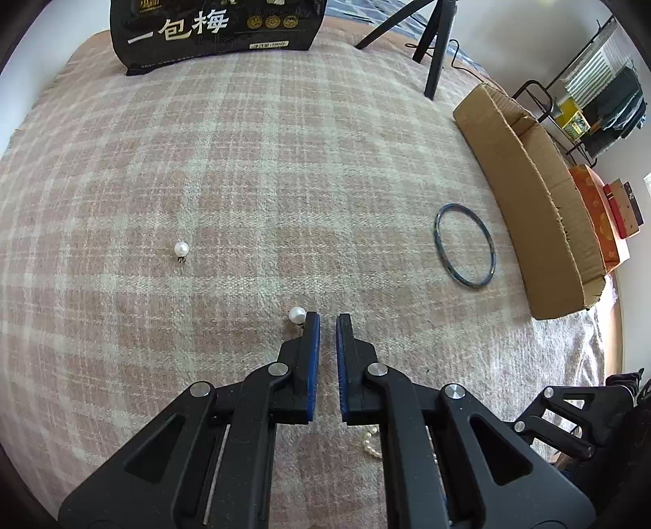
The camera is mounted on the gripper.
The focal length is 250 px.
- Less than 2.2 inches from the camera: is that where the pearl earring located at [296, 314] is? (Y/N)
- N
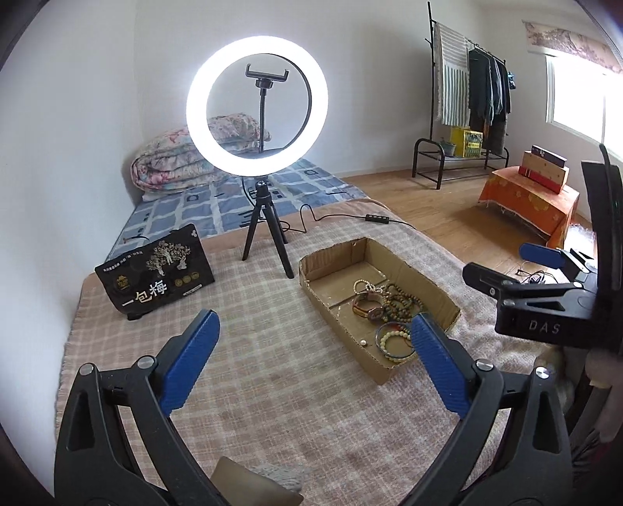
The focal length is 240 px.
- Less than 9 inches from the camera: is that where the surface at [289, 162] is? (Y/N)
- N
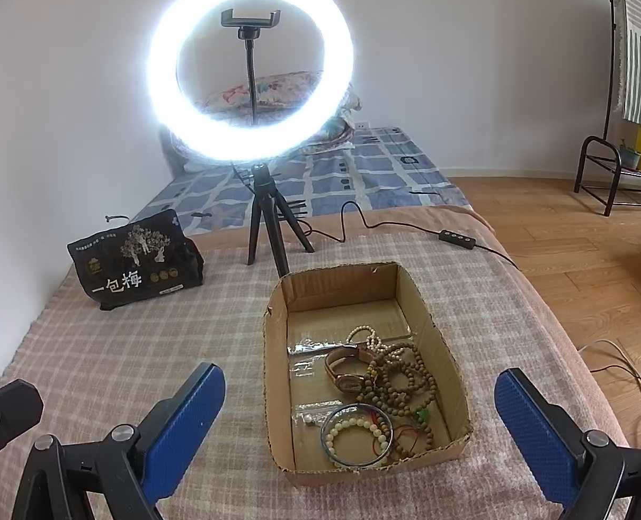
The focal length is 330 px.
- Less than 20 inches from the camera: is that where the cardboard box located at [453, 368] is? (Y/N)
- Y
